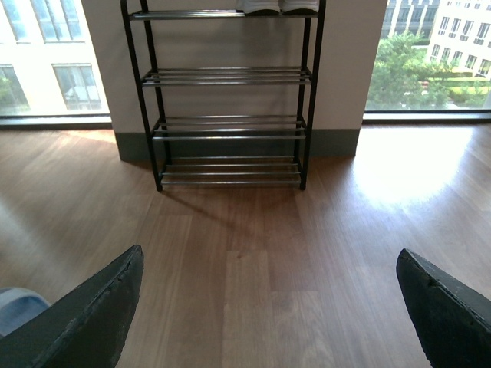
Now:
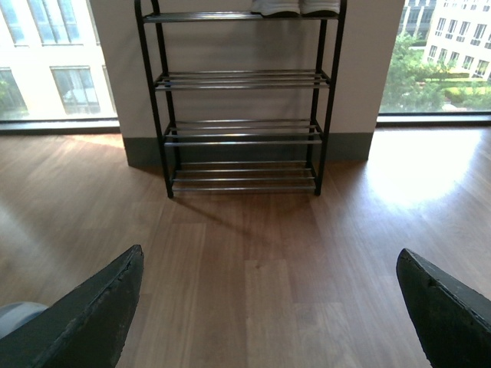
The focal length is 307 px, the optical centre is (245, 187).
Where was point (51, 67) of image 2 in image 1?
[52, 65]
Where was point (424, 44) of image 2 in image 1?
[427, 43]
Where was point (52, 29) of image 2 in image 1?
[54, 26]
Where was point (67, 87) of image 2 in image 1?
[69, 84]
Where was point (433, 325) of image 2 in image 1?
on the gripper
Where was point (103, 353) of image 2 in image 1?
on the gripper
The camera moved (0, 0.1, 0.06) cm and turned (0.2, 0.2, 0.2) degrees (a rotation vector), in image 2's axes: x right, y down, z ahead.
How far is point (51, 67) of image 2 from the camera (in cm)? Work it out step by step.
In image 1: (52, 65)
Lens distortion: small
Without the rotation = (52, 65) rotated by (-0.2, -0.2, -0.2) degrees = (50, 67)
Parallax in x = 50 - 51 = -1 px, too small to triangulate
Depth by eye ≈ 132.4 cm
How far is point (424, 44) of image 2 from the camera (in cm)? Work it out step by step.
In image 1: (427, 43)
Lens distortion: small
Without the rotation = (427, 43) rotated by (-0.2, -0.2, -0.2) degrees = (425, 44)
Parallax in x = 425 - 424 = 1 px, too small to triangulate
Depth by eye ≈ 133.8 cm
